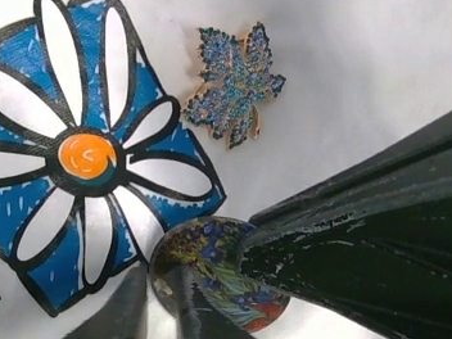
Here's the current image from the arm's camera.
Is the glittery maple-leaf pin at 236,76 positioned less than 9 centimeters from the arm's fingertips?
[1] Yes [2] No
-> 1
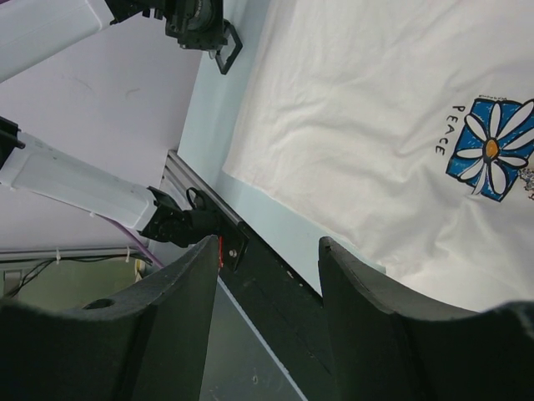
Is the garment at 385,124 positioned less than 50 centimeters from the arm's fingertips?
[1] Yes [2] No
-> 1
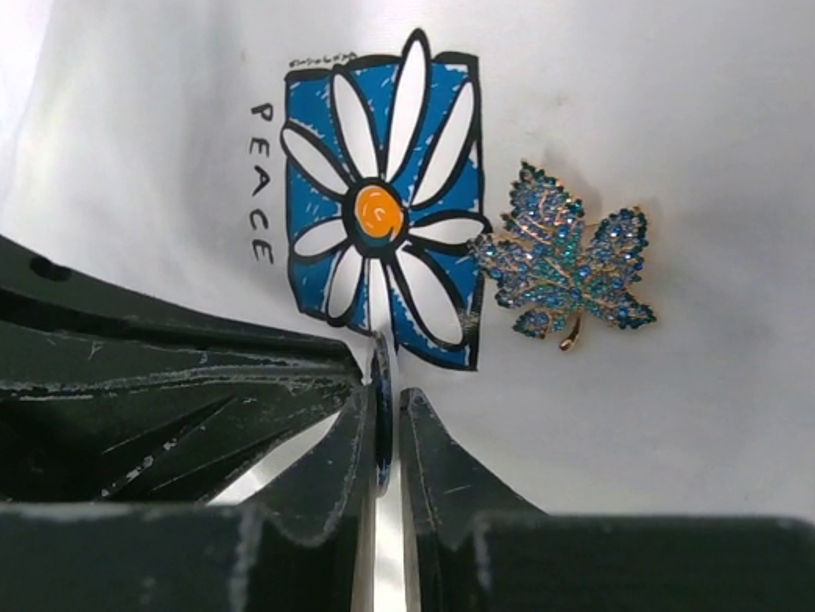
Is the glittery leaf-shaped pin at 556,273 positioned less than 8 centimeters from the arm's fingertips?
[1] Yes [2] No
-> 1
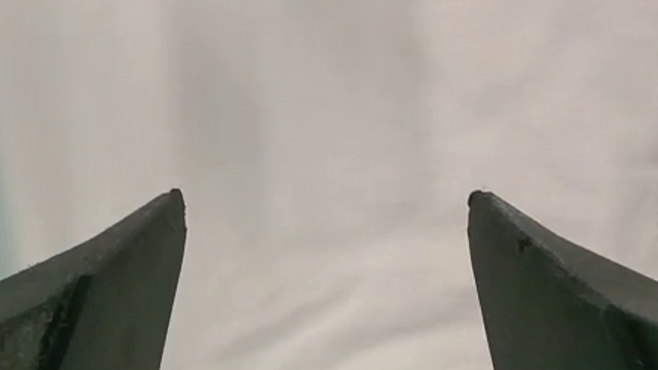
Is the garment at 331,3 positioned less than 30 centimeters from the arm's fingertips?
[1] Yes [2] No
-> 1
